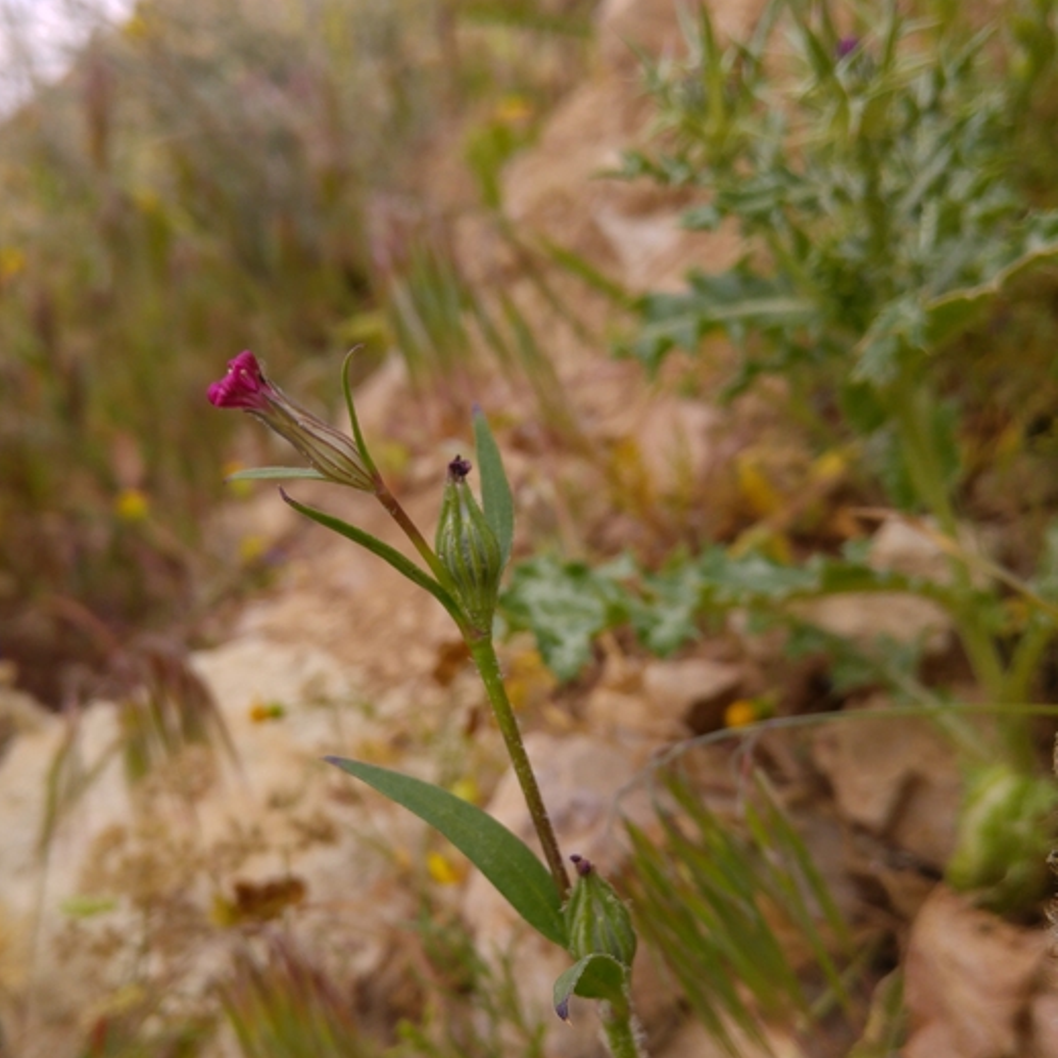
grip width for the flower bud at (x=466, y=548) - 0.8 cm
the flower bud at (x=466, y=548) end-to-end length - 2.1 cm
camera depth of the flower bud at (x=466, y=548) - 21.6 cm
